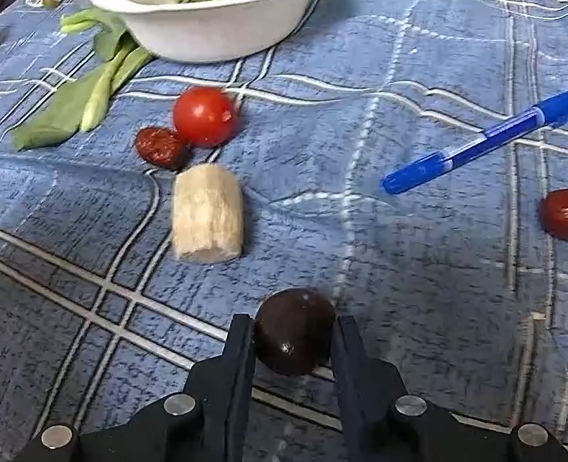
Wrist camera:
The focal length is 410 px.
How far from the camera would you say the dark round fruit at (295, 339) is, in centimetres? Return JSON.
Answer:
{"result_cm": 11.5}
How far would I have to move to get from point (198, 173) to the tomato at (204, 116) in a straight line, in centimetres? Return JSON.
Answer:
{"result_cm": 4.5}
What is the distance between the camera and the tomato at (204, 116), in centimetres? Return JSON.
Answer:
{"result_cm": 17.4}
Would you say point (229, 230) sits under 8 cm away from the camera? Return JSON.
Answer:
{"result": false}
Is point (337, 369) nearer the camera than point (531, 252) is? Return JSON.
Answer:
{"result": true}
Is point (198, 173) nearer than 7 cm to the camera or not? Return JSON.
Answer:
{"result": false}
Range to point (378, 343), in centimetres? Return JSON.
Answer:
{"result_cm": 12.6}
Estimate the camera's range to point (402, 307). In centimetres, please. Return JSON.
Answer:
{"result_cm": 13.1}
